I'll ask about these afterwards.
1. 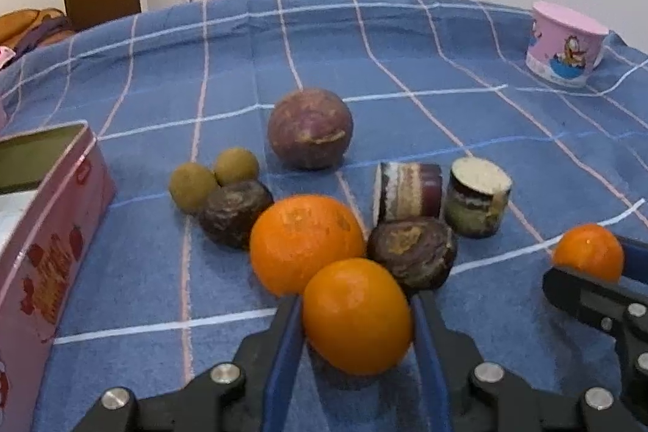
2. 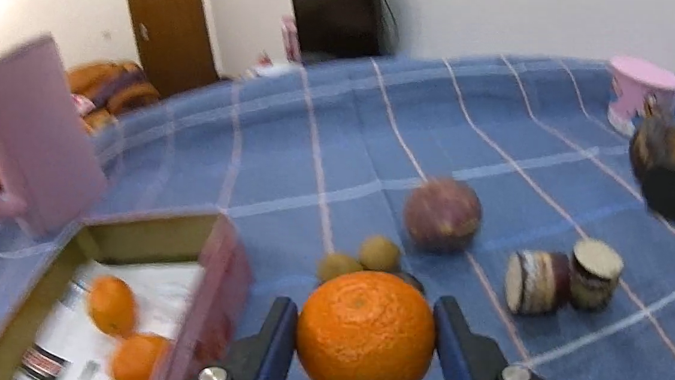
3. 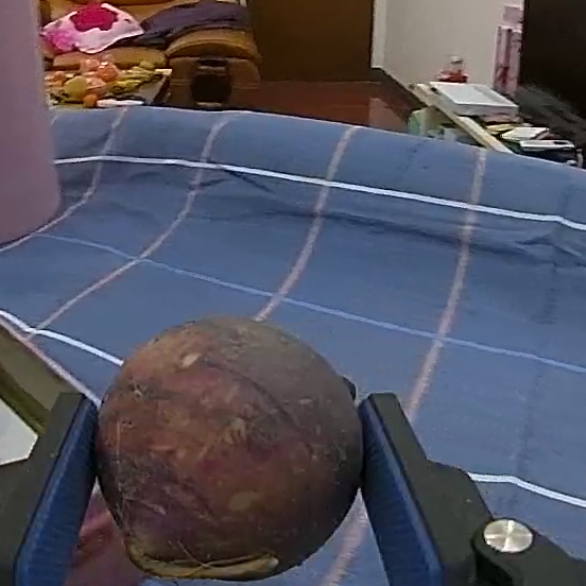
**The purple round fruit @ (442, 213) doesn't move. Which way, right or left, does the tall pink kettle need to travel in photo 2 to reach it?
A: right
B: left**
A

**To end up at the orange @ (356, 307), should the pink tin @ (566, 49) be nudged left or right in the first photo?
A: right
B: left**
B

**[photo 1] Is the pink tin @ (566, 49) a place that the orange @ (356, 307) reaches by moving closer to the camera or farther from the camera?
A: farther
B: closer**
A

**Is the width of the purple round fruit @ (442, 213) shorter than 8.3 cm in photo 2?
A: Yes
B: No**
A

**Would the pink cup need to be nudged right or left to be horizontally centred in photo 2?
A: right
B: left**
B

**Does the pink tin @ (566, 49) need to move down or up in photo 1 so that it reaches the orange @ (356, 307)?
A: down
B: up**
A

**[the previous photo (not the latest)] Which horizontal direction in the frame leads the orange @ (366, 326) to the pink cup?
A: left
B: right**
B

